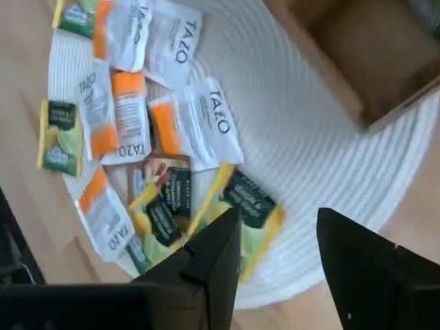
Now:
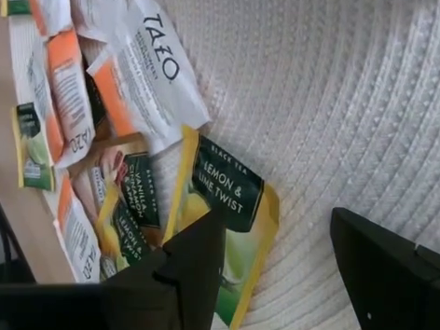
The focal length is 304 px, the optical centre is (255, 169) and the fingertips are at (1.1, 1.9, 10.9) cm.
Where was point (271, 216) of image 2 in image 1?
[277, 221]
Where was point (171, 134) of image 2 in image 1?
[211, 162]
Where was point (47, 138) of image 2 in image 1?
[90, 138]
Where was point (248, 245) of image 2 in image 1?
[259, 235]
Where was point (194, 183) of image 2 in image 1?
[225, 195]
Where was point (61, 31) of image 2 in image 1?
[132, 71]
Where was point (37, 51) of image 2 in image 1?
[101, 75]
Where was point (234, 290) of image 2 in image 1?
[245, 261]
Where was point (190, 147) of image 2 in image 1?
[225, 173]
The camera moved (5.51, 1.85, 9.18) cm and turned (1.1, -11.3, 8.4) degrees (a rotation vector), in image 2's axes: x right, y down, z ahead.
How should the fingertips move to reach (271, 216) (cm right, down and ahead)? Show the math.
In image 1: (277, 221)
Lens distortion: small
Corrected for the turn = (277, 221) rotated by (-1.1, 11.3, -8.4) degrees = (347, 221)
Disparity in x = 347 - 271 = 76 px
Pixels from centre = 347 - 255 = 92 px
Depth = (focal length * move right - pixels from centre * move ahead) / disparity = (304 * 5.51 - 92 * 9.18) / 76 = (1675.04 - 844.56) / 76 = 830.48 / 76 = 10.9 cm
Right of the camera = (x - centre x) * depth / focal length = (271 - 255) * 10.9 / 304 = 0.6 cm
Down from the camera = (y - centre y) * depth / focal length = (216 - 169) * 10.9 / 304 = 1.7 cm
From the fingertips = (right, down, depth) - fingertips = (0.6, 1.7, 10.9) - (1.1, 1.9, 10.9) = (-0.5, -0.2, 0.0) cm
Between the fingers? yes
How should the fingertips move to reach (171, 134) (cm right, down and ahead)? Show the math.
In image 1: (211, 162)
Lens distortion: small
Corrected for the turn = (211, 162) rotated by (-1.1, 11.3, -8.4) degrees = (271, 170)
Disparity in x = 271 - 171 = 100 px
Pixels from centre = 271 - 255 = 16 px
Depth = (focal length * move right - pixels from centre * move ahead) / disparity = (304 * 5.51 - 16 * 9.18) / 100 = (1675.04 - 146.88) / 100 = 1528.16 / 100 = 15.3 cm
Right of the camera = (x - centre x) * depth / focal length = (171 - 255) * 15.3 / 304 = -4.2 cm
Down from the camera = (y - centre y) * depth / focal length = (134 - 169) * 15.3 / 304 = -1.8 cm
From the fingertips = (right, down, depth) - fingertips = (-4.2, -1.8, 15.3) - (1.1, 1.9, 10.9) = (-5.3, -3.7, 4.4) cm
Between the fingers? no
